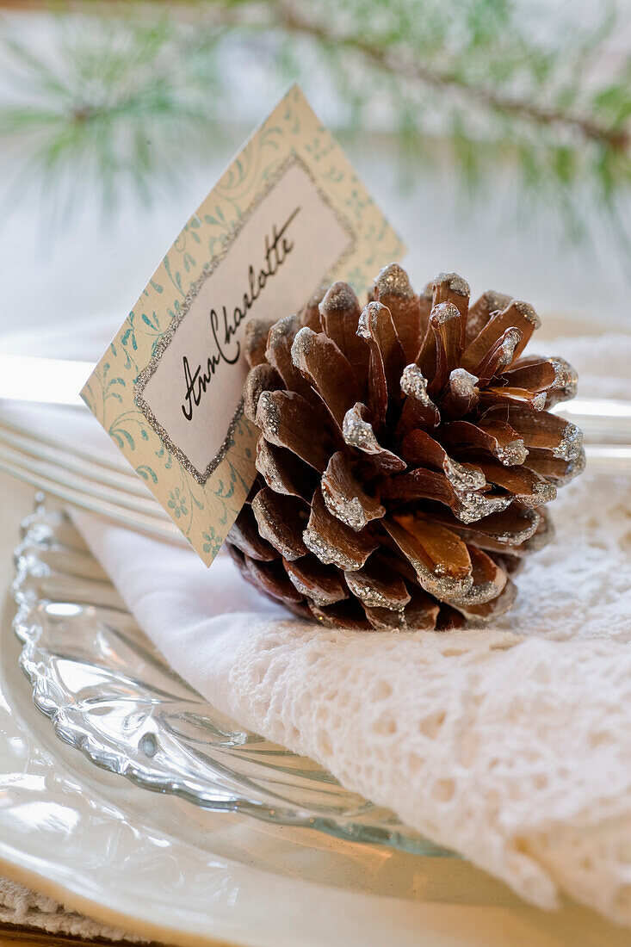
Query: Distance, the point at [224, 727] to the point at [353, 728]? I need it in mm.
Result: 38 mm
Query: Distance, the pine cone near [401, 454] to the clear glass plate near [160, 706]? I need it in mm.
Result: 69 mm
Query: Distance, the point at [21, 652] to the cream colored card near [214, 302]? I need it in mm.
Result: 82 mm
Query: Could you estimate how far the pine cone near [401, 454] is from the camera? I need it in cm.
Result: 24.3 cm
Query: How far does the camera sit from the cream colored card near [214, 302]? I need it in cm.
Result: 25.8 cm
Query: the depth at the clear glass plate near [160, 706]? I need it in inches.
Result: 10.0 in
